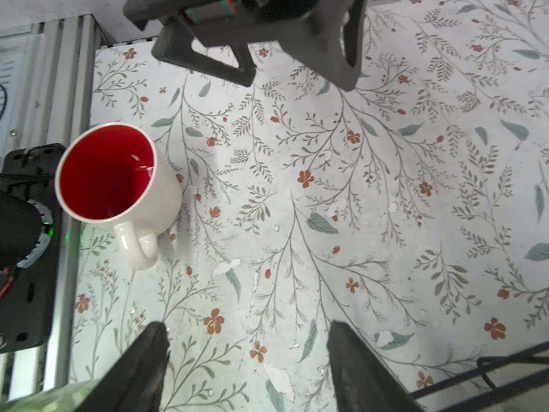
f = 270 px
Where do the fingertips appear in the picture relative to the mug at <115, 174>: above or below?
Below
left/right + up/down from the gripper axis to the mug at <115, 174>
Left by 13.5 cm, down by 3.1 cm
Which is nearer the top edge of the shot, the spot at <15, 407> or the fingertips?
The fingertips
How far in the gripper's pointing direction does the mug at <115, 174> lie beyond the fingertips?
19.3 cm
